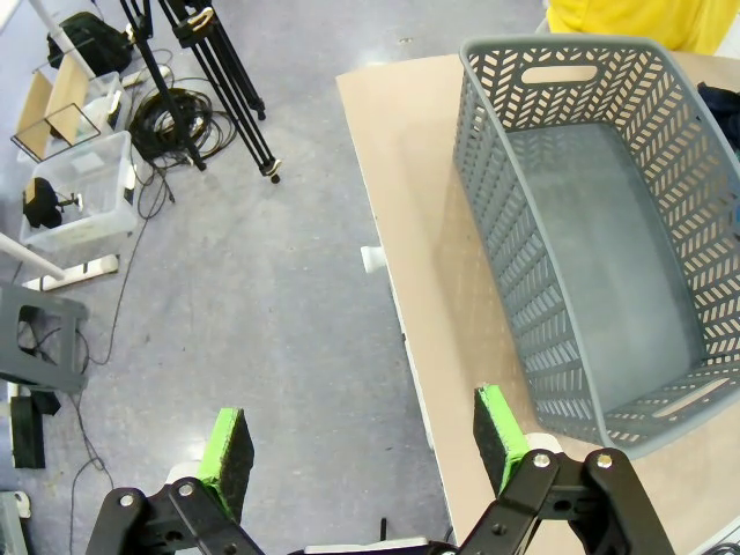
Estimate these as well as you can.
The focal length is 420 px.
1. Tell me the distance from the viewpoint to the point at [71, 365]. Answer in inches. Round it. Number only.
45
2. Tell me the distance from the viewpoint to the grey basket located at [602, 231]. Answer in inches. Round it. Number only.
14
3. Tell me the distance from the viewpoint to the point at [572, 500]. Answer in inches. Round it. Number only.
3
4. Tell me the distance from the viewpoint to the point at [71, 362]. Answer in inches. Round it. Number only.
45
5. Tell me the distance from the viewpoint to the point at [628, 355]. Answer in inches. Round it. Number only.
13
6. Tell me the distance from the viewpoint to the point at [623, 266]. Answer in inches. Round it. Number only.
13
